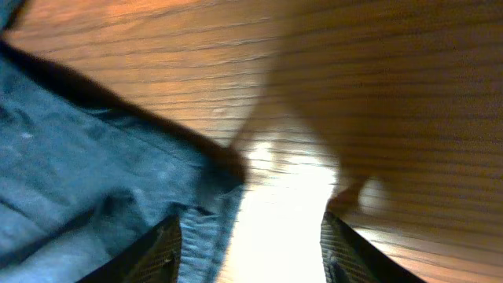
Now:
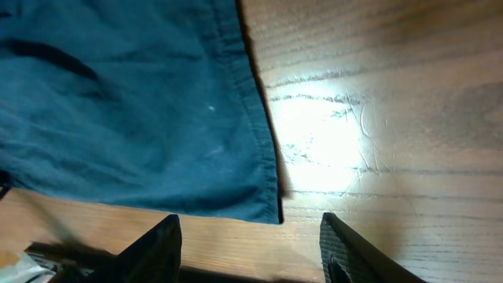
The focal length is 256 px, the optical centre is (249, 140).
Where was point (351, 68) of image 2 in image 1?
out of view
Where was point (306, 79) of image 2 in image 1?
out of view
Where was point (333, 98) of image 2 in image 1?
out of view
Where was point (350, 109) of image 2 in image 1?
out of view
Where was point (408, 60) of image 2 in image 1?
out of view
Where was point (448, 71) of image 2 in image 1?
out of view
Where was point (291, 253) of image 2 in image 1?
out of view
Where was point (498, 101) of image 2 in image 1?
out of view
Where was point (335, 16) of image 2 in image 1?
out of view
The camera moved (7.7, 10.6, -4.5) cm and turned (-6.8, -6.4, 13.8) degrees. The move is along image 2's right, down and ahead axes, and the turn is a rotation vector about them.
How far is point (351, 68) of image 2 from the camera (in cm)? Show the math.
In image 1: out of view, so can't triangulate
Estimated depth ~ 14.0 cm
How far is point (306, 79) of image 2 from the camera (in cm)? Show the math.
In image 1: out of view, so can't triangulate
Estimated depth ~ 15.2 cm
